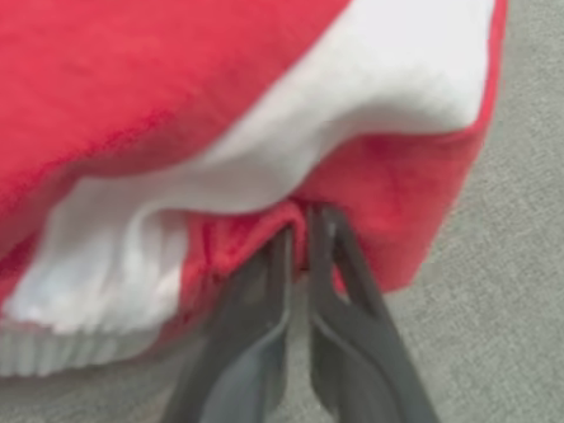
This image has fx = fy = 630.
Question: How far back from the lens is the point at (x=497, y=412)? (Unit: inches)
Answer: Looks like 5.9 inches.

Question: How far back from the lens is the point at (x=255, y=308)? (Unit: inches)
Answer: Looks like 3.3 inches.

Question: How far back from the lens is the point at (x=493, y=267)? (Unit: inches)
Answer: Looks like 6.6 inches.

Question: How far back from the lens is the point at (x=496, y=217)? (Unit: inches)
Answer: Looks like 6.9 inches.

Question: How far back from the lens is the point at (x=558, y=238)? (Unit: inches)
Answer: Looks like 7.4 inches.

